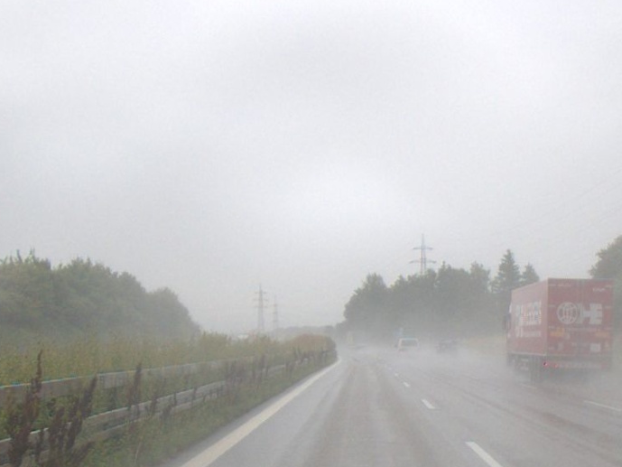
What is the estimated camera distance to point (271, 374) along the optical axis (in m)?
43.9

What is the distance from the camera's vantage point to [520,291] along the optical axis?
184ft

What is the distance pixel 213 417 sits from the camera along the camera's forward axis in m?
25.2

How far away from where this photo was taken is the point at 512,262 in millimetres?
56257

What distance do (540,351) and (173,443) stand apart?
3740 cm

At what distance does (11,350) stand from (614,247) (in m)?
42.6

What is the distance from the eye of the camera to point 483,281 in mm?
56334

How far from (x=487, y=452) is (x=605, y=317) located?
120ft

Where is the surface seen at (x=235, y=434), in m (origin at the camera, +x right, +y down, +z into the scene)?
(-1.30, 3.26, 24.86)

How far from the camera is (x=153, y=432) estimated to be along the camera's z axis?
61.0 ft

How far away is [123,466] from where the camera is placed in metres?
16.2

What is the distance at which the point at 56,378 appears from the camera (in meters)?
16.6

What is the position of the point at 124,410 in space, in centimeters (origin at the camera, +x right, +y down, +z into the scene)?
(-245, 223, 1927)

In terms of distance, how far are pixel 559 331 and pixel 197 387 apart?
30.8 metres

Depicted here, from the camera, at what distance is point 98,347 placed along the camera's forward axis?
2025 centimetres

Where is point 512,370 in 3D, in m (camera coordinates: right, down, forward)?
(7.82, 5.08, 56.08)
